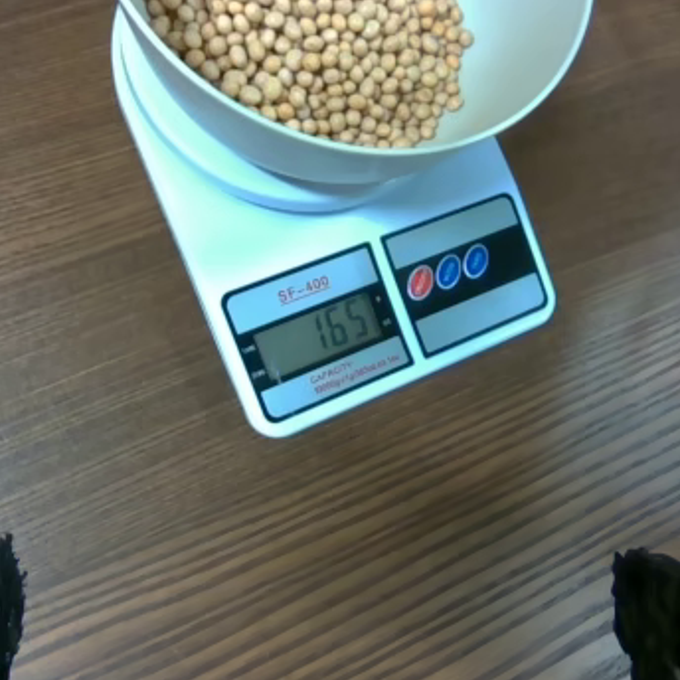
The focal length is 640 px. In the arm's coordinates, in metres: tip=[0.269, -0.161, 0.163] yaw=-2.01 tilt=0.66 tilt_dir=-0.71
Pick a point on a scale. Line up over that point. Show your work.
Scale: at (291, 254)
Where the gripper would land: (243, 509)
Offset right in the picture ~ 0.015 m
Offset up in the picture ~ 0.102 m
Picture right, in the arm's axes = (cos(yaw), sin(yaw)) = (cos(-2.01), sin(-2.01)) = (-0.425, -0.905)
Picture up, in the arm's axes = (-sin(yaw), cos(yaw)) = (0.905, -0.425)
Move = offset right * picture right + offset up * picture up = 0.015 * (-0.425, -0.905) + 0.102 * (0.905, -0.425) = (0.086, -0.057) m
New position = tip + move = (0.269, -0.161) + (0.086, -0.057) = (0.355, -0.218) m
Distance to move = sqrt(0.086**2 + (-0.057)**2) = 0.103 m
Lined up to begin with (within 0.02 m)? 0.103 >= 0.02, so no
